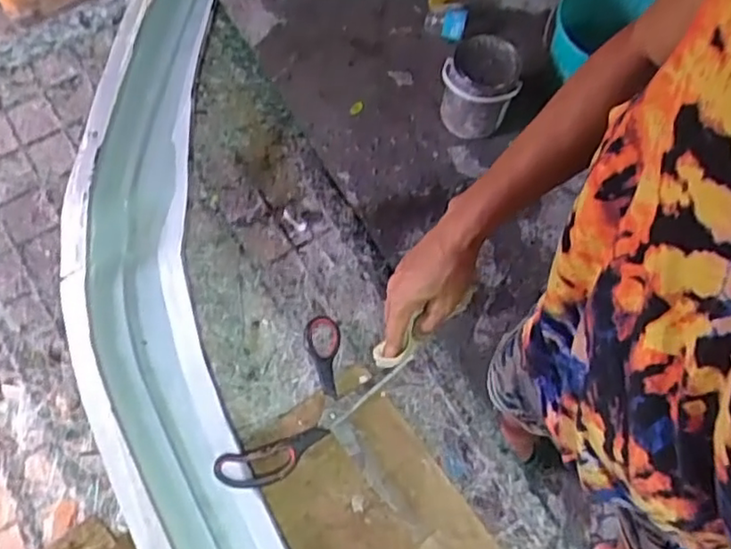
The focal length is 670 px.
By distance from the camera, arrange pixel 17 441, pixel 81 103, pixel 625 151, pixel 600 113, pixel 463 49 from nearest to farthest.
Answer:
pixel 625 151 < pixel 600 113 < pixel 17 441 < pixel 81 103 < pixel 463 49

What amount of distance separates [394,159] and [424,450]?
1.140 metres

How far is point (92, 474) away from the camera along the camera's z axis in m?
0.688

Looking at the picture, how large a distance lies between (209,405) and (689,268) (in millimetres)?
501

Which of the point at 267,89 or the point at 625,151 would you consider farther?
the point at 267,89

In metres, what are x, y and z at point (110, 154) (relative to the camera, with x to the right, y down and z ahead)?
(-0.287, -0.135, 0.749)

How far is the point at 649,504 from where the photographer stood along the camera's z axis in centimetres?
51.2

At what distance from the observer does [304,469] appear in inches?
26.93

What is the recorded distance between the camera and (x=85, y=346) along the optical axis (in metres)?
0.716

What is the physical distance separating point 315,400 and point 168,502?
0.573 feet

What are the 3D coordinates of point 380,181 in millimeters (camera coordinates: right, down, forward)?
(38, -239, 1709)

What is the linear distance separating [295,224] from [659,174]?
49.2 centimetres

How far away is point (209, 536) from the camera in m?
0.656

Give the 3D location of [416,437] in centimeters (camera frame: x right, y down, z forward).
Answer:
(5.5, 17.4, 71.5)

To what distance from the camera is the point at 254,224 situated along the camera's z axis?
0.786m

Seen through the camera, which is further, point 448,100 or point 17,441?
point 448,100

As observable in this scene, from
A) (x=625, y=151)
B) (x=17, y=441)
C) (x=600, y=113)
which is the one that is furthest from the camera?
(x=17, y=441)

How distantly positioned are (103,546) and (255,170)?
43.9cm

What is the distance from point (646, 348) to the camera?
0.408 m

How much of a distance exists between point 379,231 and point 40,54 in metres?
0.943

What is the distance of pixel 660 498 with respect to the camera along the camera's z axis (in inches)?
19.36

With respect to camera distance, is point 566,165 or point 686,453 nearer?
point 686,453

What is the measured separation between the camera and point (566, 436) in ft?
2.071
